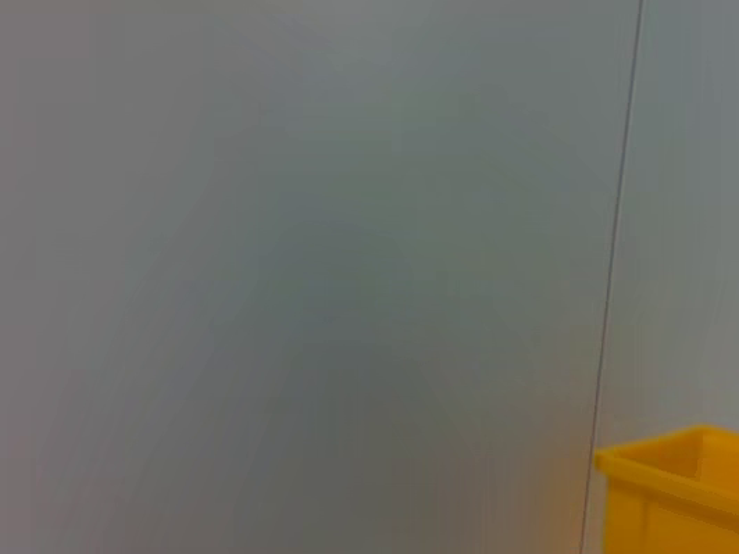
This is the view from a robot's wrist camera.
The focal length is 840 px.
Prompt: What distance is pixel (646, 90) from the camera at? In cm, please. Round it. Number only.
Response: 58

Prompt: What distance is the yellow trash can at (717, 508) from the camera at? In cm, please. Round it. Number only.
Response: 45

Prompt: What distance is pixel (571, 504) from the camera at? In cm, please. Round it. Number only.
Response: 57

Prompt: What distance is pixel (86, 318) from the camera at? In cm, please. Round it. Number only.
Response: 36

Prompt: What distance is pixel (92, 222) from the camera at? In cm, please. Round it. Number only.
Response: 36

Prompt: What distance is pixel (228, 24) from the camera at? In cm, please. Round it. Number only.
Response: 38

